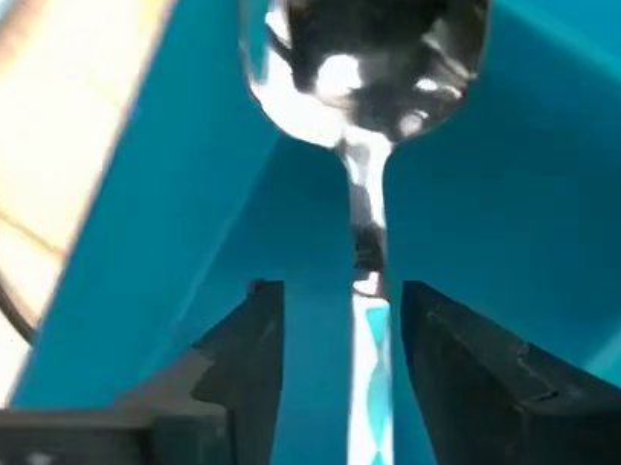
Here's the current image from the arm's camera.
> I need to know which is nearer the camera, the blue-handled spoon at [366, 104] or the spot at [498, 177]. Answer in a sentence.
Of the blue-handled spoon at [366, 104] and the spot at [498, 177], nearest the camera position is the blue-handled spoon at [366, 104].
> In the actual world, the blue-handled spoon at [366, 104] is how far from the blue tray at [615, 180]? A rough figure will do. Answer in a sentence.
The segment joining the blue-handled spoon at [366, 104] and the blue tray at [615, 180] has a length of 7 cm.
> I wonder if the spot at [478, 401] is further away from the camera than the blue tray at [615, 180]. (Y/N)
N
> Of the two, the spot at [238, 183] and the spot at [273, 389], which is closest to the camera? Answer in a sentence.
For the spot at [238, 183] versus the spot at [273, 389], closer to the camera is the spot at [273, 389].
